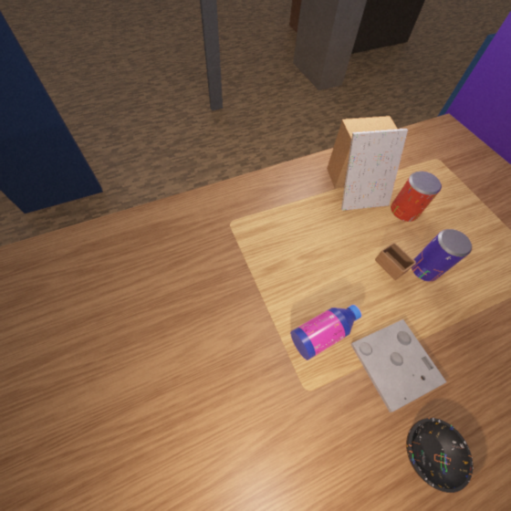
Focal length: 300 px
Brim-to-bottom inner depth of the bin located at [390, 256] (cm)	4
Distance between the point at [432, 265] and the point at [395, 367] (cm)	23
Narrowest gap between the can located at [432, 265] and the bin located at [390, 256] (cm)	1
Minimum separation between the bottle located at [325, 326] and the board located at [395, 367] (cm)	2
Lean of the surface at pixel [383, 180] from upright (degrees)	25
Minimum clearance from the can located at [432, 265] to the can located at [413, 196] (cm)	10
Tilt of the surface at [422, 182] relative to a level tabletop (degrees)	0
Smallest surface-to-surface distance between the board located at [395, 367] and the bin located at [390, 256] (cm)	10
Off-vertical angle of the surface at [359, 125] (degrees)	90
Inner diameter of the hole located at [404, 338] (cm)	3
